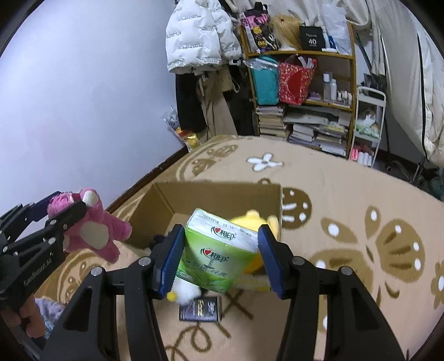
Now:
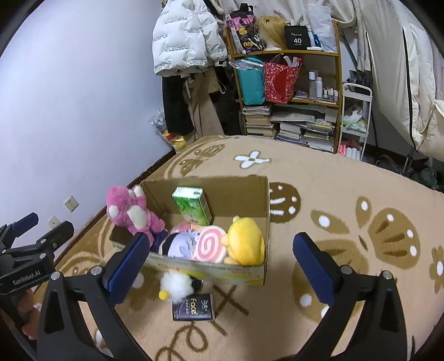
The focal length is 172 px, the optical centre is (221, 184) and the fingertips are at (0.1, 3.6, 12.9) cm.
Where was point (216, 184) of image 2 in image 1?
[228, 189]
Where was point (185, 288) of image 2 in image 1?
[193, 290]
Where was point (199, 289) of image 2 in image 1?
[206, 292]
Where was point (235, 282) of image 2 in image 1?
[242, 286]
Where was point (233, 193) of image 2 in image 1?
[246, 197]
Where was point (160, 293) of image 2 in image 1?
[168, 294]
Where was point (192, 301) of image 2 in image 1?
[199, 303]
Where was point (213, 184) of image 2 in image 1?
[226, 189]
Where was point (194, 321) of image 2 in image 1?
[200, 322]
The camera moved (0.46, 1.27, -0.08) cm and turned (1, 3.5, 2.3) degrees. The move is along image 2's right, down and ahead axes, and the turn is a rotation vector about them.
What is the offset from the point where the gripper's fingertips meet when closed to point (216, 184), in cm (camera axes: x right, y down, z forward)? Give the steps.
Match in image 1: (228, 189)
Lens distortion: small
With the camera's turn undone = (228, 189) rotated by (-1, -3.5, -2.3) degrees = (218, 192)
Disparity in y = 192 - 184 = 8 px, too small to triangulate
Estimated depth ≈ 29.1 cm
Right of the camera = (x - centre x) × depth / focal length = (216 - 221) × 29.1 / 172 = -0.8 cm
Down from the camera = (y - centre y) × depth / focal length = (184 - 184) × 29.1 / 172 = 0.0 cm
Offset = (right, down, depth) - fingertips = (-0.8, 0.0, 29.1) - (0.1, 3.6, 12.9) = (-0.9, -3.6, 16.2) cm
Between the fingers? no
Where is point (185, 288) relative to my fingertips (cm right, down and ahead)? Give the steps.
Match in image 1: (193, 290)
Lens distortion: too large to triangulate
Estimated depth ≈ 21.6 cm
Right of the camera ≈ -5.3 cm
Down from the camera ≈ 15.4 cm
Offset = (right, down, depth) - fingertips = (-5.3, 15.4, 21.6) - (0.1, 3.6, 12.9) = (-5.4, 11.8, 8.7) cm
Between the fingers? no
